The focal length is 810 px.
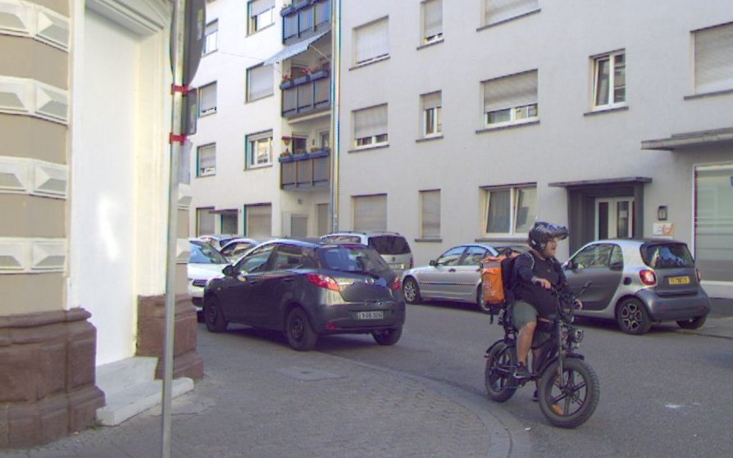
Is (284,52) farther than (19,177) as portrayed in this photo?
Yes

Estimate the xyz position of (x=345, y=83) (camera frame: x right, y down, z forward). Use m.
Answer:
(-0.74, -4.80, 27.62)

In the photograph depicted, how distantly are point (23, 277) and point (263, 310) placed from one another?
5763mm

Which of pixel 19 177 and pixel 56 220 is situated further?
pixel 56 220

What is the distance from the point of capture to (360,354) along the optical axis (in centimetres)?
1034

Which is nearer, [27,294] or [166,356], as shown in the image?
[27,294]

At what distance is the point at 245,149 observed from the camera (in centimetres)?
3438

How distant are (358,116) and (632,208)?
1171 centimetres

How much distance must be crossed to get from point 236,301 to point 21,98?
22.0ft

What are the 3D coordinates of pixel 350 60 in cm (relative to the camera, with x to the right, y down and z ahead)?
(-57, -556, 2768)

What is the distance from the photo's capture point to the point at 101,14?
7192mm

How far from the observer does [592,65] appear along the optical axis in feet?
63.3

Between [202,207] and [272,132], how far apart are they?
25.8 feet

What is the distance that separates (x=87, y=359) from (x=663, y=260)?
9795 millimetres

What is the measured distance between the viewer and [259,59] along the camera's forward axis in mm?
30905

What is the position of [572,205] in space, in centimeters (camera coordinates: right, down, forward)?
(491, -55, 1935)

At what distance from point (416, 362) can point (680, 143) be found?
9.87 m

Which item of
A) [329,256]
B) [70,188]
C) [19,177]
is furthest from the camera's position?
[329,256]

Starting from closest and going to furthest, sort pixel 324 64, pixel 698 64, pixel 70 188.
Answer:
1. pixel 70 188
2. pixel 698 64
3. pixel 324 64

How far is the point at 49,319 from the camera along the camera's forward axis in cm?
596

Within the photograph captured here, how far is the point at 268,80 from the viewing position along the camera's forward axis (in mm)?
32475

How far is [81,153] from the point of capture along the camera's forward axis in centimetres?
692

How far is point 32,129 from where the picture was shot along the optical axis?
5.88 metres
